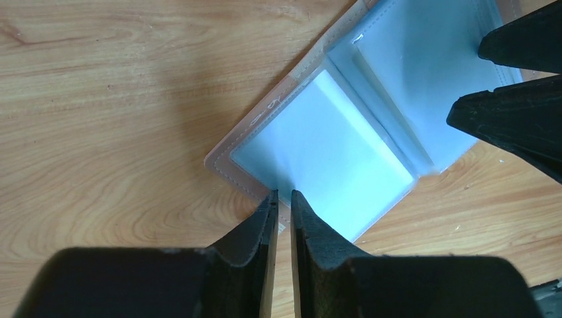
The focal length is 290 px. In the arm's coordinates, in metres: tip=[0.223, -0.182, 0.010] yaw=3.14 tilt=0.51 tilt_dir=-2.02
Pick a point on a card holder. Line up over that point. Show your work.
Card holder: at (344, 135)
Going straight down, the gripper lands at: (280, 189)
Offset right in the picture ≈ 0.032 m
Offset up in the picture ≈ 0.030 m
Picture right, in the arm's axes = (cos(yaw), sin(yaw)) = (cos(3.14), sin(3.14)) = (-1.000, 0.002)
Picture up, in the arm's axes = (-sin(yaw), cos(yaw)) = (-0.002, -1.000)
Move = offset right * picture right + offset up * picture up = 0.032 * (-1.000, 0.002) + 0.030 * (-0.002, -1.000) = (-0.032, -0.030) m
New position = tip + move = (0.223, -0.182) + (-0.032, -0.030) = (0.191, -0.212) m
Length of the move = sqrt((-0.032)^2 + (-0.030)^2) = 0.044 m
Lined up to begin with (within 0.02 m)? 0.044 >= 0.02, so no
